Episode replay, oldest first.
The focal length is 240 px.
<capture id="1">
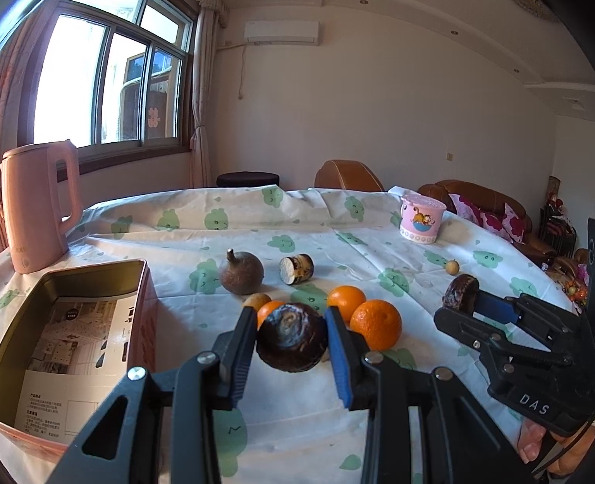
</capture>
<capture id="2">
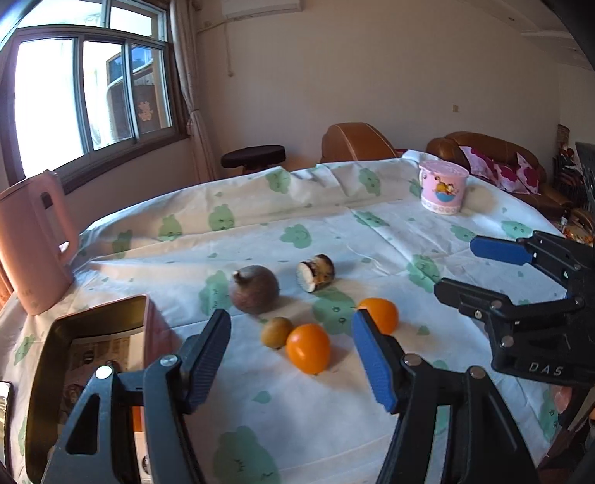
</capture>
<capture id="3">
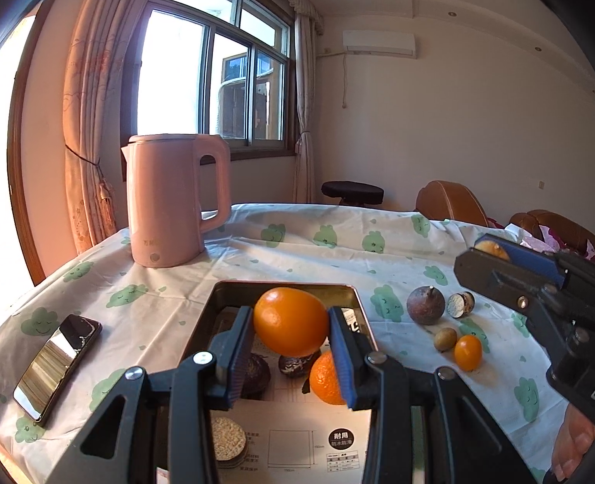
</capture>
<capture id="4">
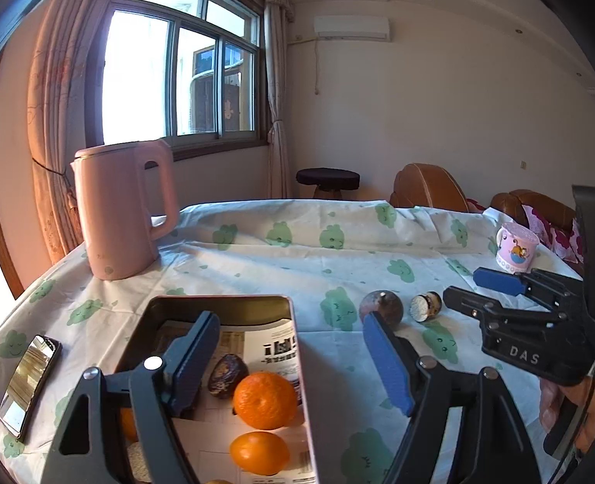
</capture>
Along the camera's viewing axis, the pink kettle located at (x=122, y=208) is 29 centimeters out.
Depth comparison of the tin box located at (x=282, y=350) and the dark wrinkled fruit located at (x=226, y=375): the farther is the tin box.
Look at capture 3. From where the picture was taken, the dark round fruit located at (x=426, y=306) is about 23 centimeters away.
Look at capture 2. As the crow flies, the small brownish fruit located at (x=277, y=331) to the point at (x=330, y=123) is 247 centimeters.
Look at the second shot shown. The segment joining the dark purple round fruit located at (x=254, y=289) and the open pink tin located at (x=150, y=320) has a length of 10 centimeters.
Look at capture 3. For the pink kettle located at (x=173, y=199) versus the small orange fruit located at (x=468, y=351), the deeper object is the pink kettle.
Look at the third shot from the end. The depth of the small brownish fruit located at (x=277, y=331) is 18 centimeters.
